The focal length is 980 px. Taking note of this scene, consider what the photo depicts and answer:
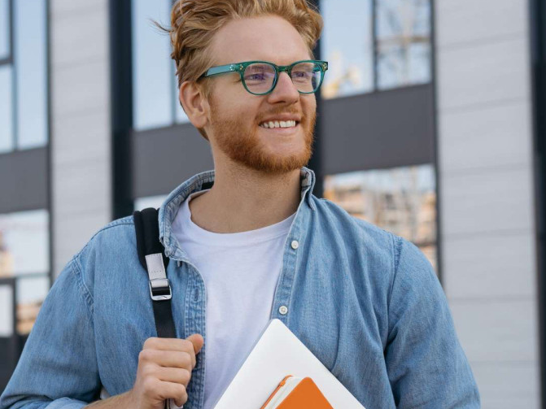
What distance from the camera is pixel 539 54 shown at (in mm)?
8926

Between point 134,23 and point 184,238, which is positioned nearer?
point 184,238

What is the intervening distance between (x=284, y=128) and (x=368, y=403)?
55cm

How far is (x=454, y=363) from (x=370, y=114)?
803 cm

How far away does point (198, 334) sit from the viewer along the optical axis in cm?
179

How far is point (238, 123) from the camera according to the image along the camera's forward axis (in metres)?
1.89

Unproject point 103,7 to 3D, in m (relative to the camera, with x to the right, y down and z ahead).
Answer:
(-2.03, -2.37, 11.94)

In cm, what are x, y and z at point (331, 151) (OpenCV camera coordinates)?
(60, -54, 1003)

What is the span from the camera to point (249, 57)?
6.18 feet

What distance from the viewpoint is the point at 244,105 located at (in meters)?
1.87

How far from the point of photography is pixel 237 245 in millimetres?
1979

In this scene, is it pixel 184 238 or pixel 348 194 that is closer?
pixel 184 238

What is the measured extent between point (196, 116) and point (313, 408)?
660 mm

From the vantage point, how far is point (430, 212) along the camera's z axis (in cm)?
946

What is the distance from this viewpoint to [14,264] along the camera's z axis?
13091mm

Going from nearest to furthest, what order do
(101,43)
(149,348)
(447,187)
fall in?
(149,348)
(447,187)
(101,43)

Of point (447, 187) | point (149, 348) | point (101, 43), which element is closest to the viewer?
point (149, 348)

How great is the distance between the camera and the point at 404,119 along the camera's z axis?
954cm

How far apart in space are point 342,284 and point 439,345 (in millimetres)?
218

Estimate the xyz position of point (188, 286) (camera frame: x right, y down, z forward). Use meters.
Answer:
(-0.16, 0.16, 1.92)

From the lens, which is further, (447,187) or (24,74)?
(24,74)

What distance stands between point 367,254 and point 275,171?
245 millimetres

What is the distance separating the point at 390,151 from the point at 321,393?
26.4 feet
